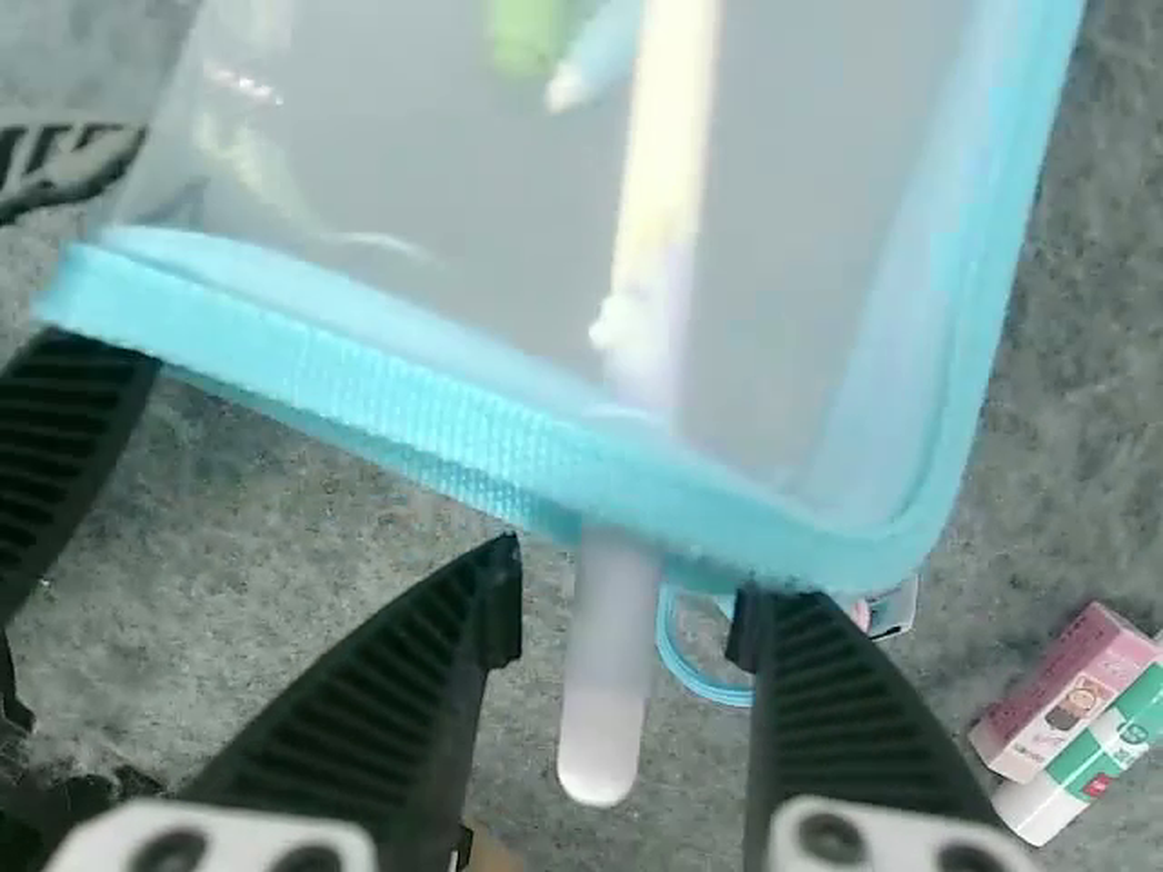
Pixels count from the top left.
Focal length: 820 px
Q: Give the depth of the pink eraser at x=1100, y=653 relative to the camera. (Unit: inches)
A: Close to 9 in.
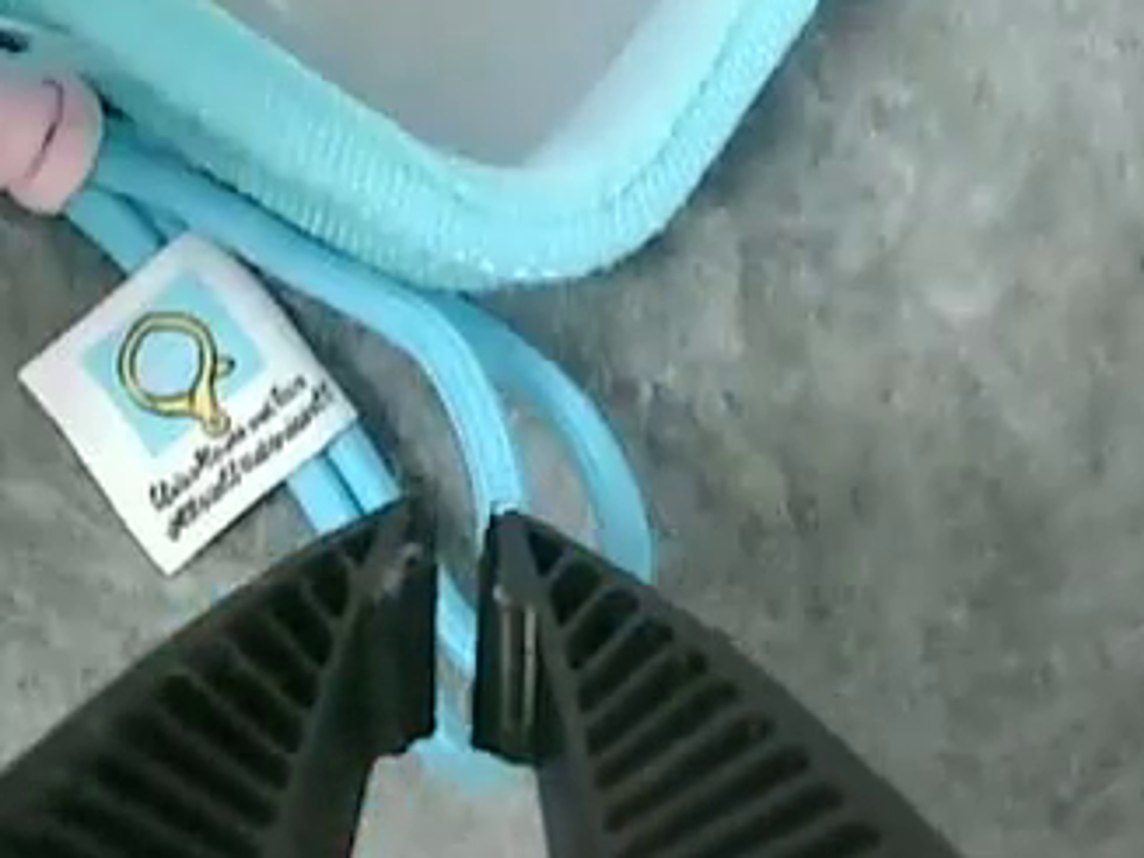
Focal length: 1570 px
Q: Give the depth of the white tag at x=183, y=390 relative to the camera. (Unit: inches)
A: Close to 7 in.
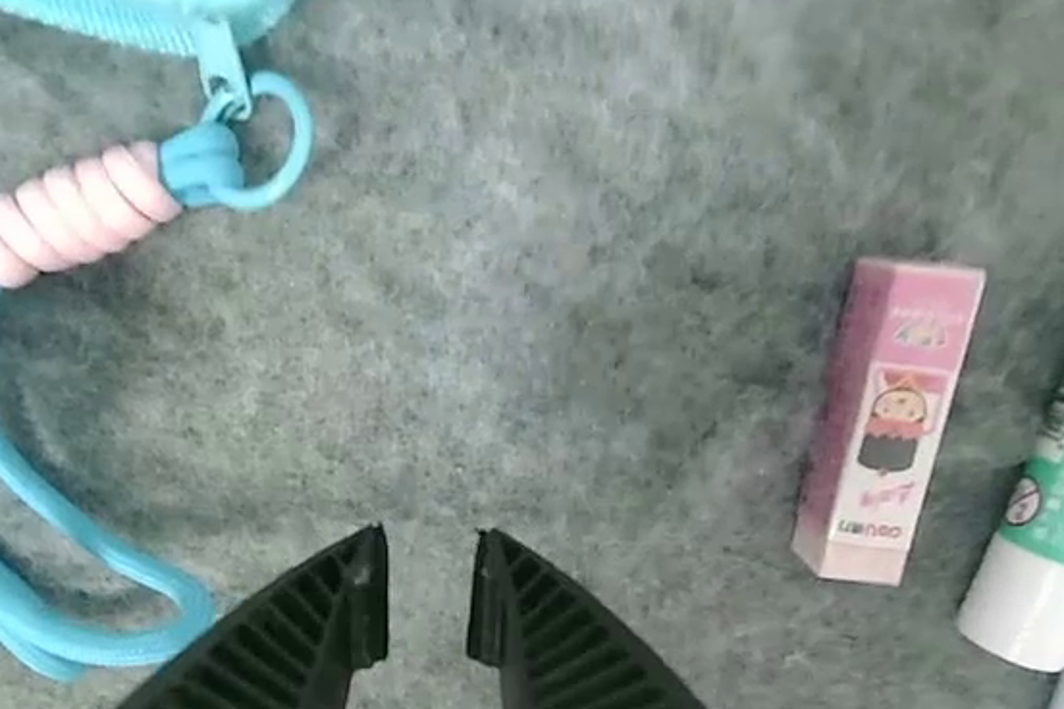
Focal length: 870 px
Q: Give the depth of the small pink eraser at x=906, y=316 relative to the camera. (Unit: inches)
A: Close to 6 in.
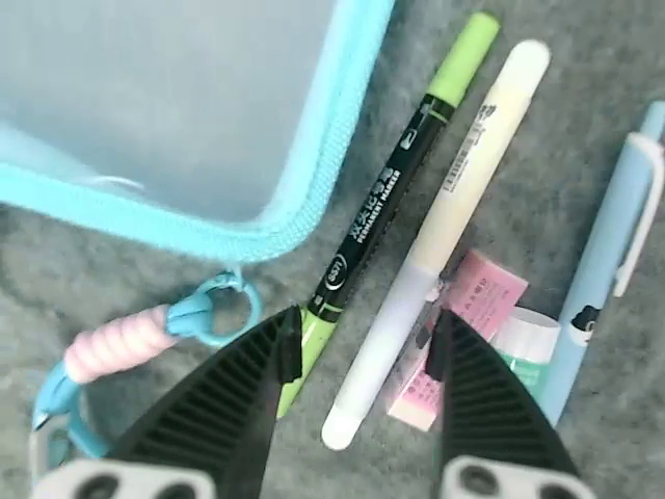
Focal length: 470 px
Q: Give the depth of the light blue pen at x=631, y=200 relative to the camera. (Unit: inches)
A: Close to 6 in.
